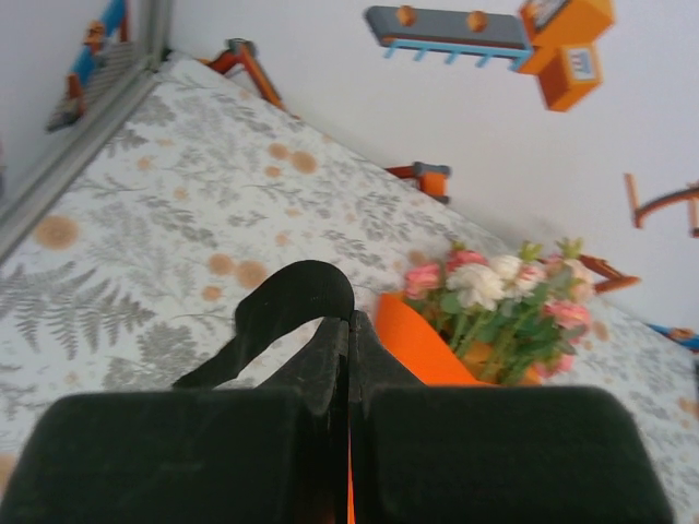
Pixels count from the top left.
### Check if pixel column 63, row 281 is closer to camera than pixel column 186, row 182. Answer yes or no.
yes

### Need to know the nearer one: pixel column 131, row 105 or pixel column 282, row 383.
pixel column 282, row 383

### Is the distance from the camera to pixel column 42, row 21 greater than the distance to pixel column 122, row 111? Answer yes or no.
no

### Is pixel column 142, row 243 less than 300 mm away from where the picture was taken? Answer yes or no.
no

